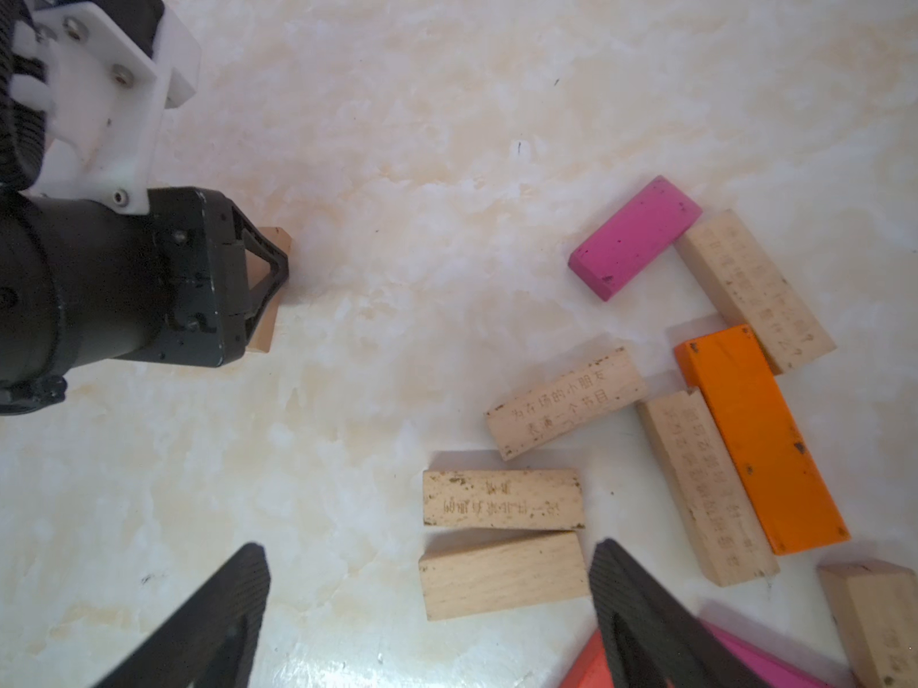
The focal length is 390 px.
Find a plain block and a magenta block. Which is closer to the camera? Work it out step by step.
Plain block: pixel (502, 575), depth ≈ 17.8 cm
Magenta block: pixel (636, 235), depth ≈ 19.8 cm
Comparison: 17.8 < 19.8
Answer: plain block
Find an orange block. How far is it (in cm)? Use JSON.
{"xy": [758, 441], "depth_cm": 16.8}
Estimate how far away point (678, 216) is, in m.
0.196
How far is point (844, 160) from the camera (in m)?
0.199
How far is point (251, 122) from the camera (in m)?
0.292
